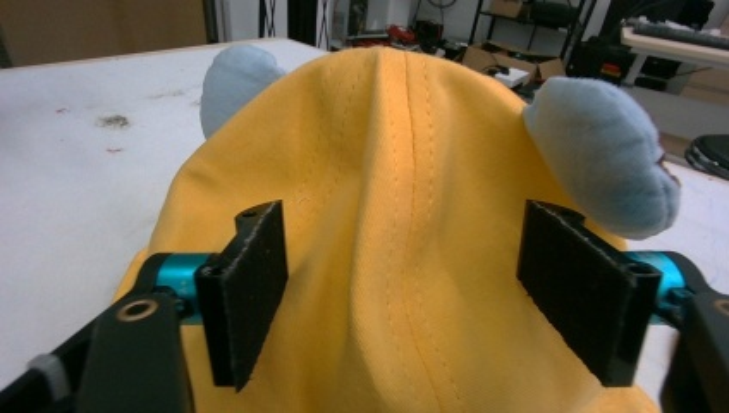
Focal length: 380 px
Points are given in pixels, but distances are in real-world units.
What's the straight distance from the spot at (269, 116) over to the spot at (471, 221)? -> Looks like 7.2 centimeters.
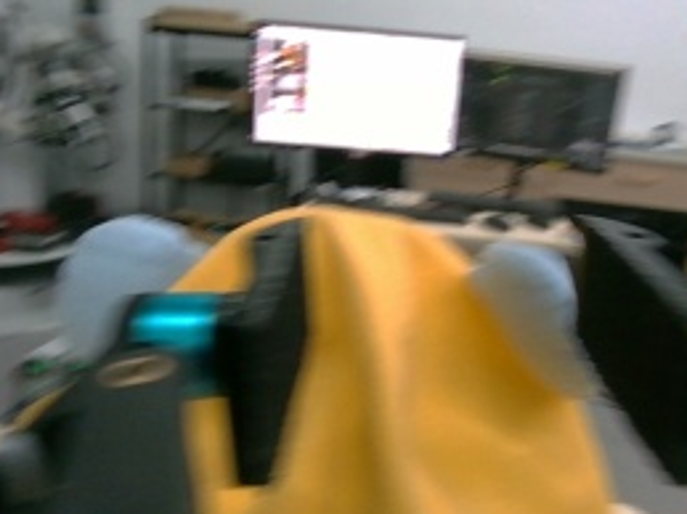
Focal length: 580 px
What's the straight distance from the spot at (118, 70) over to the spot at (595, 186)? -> Looks like 256.3 centimeters.
